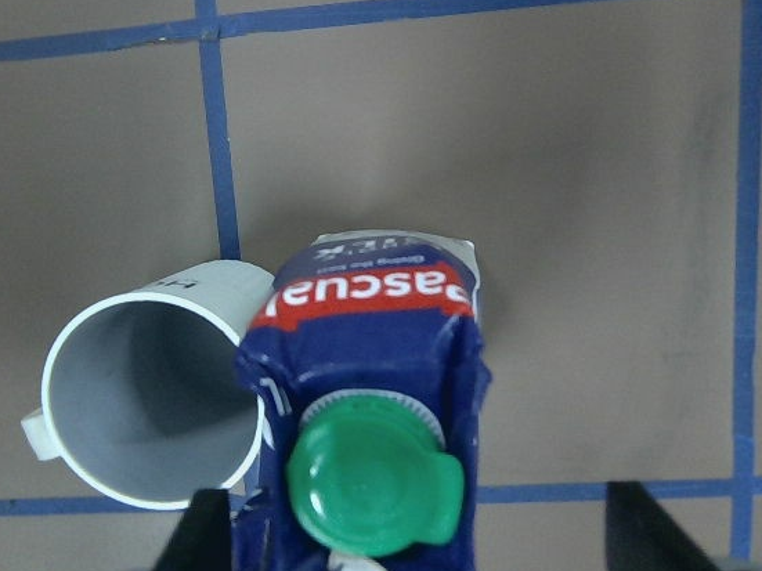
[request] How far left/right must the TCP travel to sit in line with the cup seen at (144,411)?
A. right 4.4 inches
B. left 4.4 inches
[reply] B
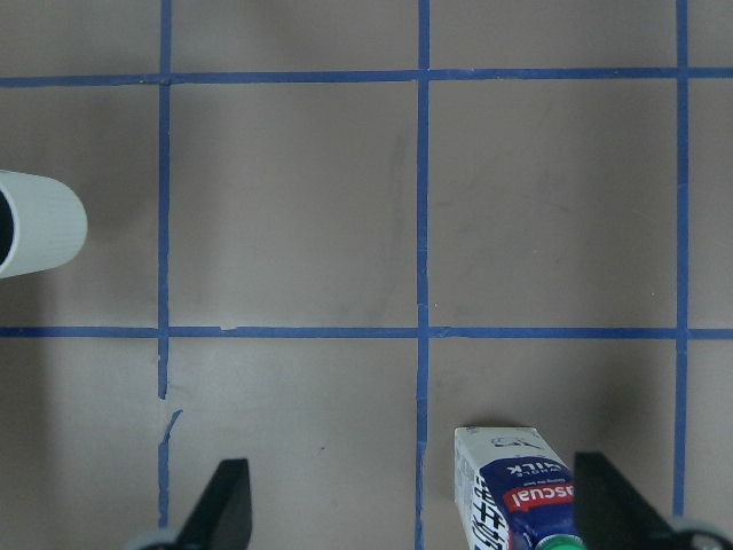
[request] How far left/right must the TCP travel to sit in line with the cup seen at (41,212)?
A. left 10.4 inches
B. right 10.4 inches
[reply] A
